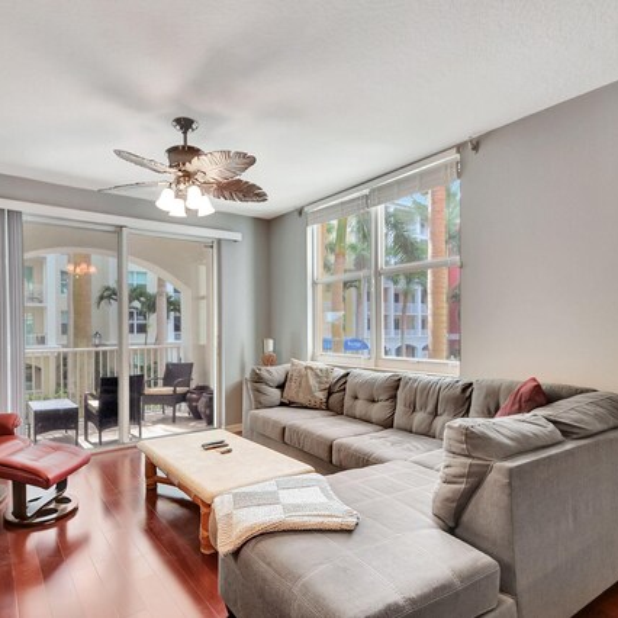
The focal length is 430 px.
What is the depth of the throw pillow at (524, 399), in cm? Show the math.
Edge pixels: (496, 415), (546, 394)
Physical size ≈ 30.1 cm
Size in pixels = √((546 − 496)² + (415 − 394)²) = 54 px
Depth = focal length × physical size ÷ size in pixels = 430 × 30.1 ÷ 54 = 239.7 cm
